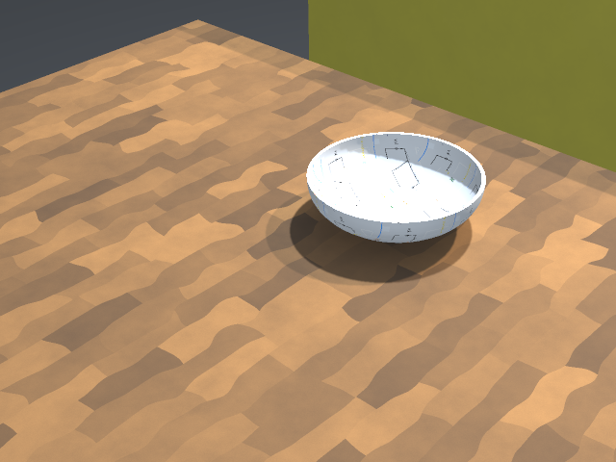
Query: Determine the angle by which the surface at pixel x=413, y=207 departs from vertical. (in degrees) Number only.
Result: 90
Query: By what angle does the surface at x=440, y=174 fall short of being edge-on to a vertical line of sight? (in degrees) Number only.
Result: 47
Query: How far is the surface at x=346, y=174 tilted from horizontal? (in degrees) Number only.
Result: 42
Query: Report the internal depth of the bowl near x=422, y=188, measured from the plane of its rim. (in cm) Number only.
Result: 4.7
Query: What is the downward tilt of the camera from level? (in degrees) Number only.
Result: 34
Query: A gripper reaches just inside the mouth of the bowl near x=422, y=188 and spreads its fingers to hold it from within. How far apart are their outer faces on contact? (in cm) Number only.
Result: 17.6
